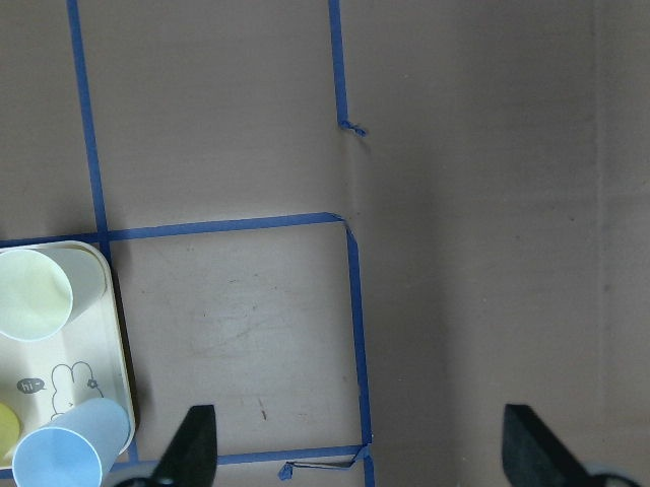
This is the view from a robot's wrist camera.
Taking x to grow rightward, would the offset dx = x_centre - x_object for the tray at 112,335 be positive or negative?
Positive
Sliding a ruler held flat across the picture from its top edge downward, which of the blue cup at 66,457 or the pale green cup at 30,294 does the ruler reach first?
The pale green cup
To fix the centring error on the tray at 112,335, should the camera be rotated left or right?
Left
